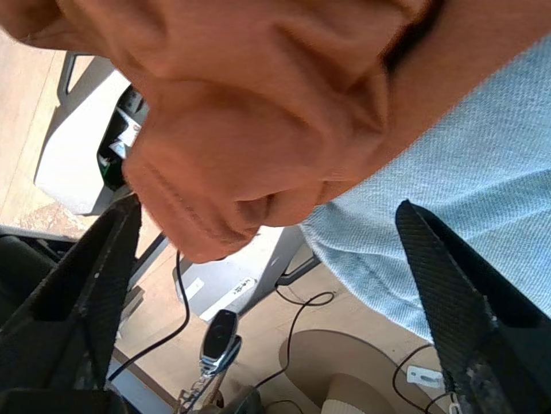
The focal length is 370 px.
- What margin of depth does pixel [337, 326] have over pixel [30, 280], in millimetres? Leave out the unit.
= 702
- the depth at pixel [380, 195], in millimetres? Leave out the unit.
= 159
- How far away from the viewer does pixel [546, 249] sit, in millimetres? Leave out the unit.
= 153
